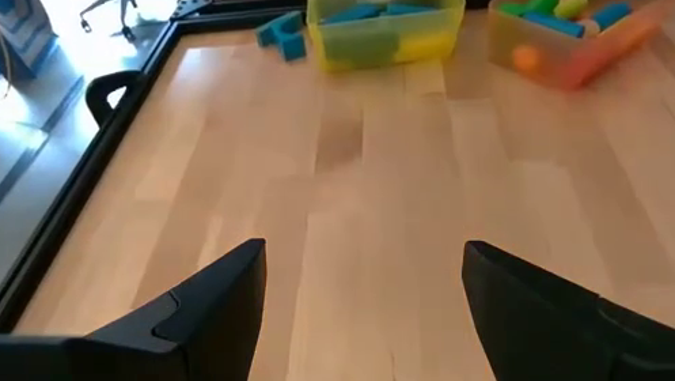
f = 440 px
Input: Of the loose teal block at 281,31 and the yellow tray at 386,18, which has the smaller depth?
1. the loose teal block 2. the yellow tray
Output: 2
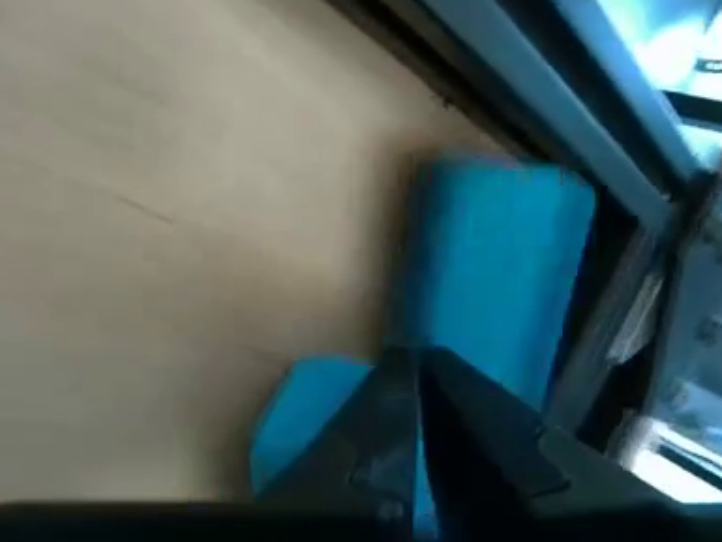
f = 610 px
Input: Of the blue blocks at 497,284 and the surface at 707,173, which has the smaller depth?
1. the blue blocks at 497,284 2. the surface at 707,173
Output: 1
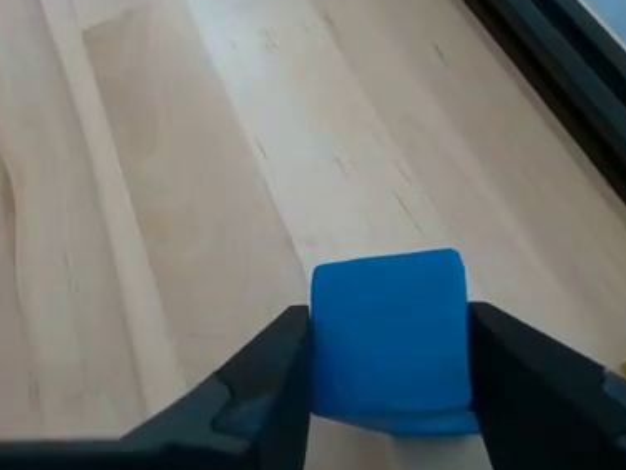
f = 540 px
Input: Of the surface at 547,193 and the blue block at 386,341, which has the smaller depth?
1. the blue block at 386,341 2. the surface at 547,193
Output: 1
